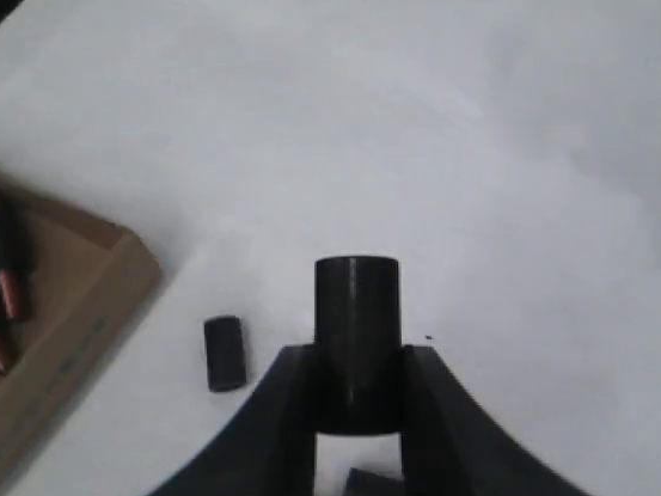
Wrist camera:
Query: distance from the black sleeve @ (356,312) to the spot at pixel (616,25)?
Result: Around 0.361 m
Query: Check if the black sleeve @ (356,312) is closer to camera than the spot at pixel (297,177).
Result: Yes
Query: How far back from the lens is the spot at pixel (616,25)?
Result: Around 0.380 m
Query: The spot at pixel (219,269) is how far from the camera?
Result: Around 0.310 m
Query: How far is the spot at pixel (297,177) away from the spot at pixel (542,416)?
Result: Around 0.178 m
